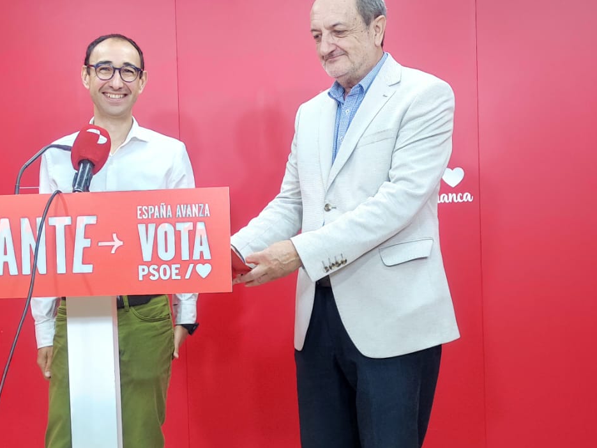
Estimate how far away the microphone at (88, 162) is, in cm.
127.1
